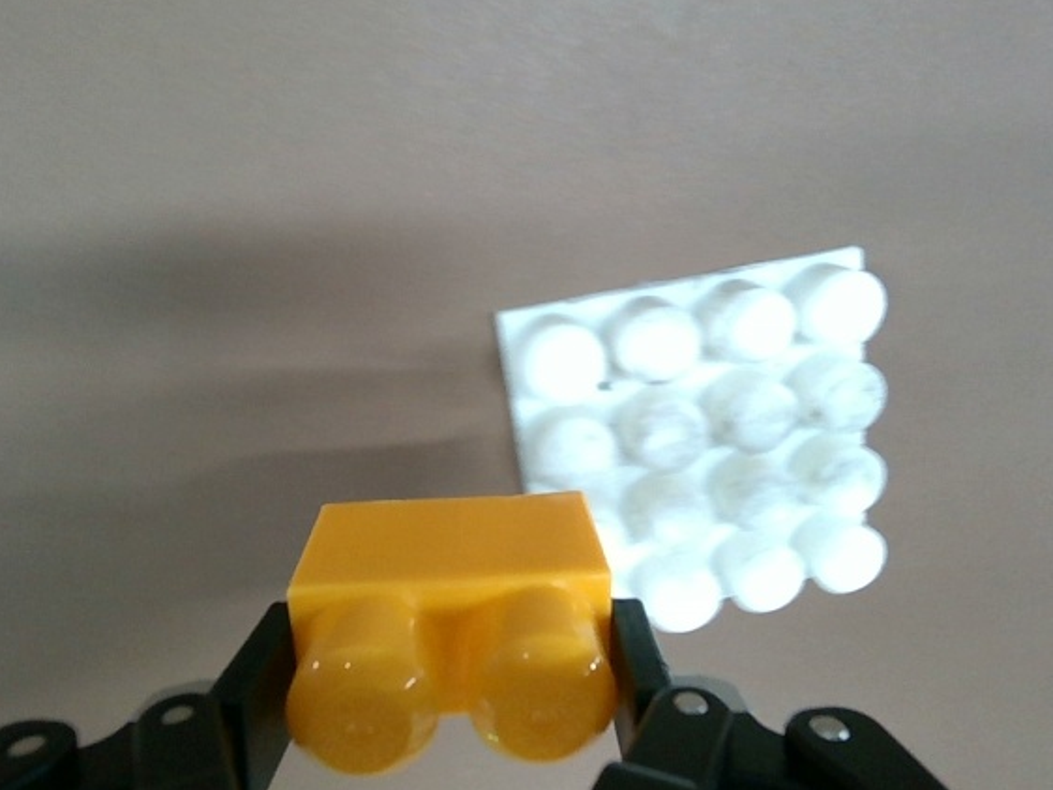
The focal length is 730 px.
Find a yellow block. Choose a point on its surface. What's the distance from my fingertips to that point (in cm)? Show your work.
Where the fingertips would meet: pixel (458, 630), depth ~ 16.4 cm
Yellow block: pixel (437, 605), depth ~ 13.6 cm
Ahead = object depth - fingertip depth = 13.6 - 16.4 = -2.8 cm
Right of the fingertips ~ -0.2 cm
Down from the fingertips ~ -1.5 cm
Total distance = sqrt(ahead**2 + right**2 + down**2) = sqrt((-2.8)**2 + (-0.2)**2 + (-1.5)**2) = 3.2 cm
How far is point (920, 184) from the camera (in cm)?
25.1
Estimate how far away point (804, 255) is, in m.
0.25
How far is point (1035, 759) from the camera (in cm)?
33.8
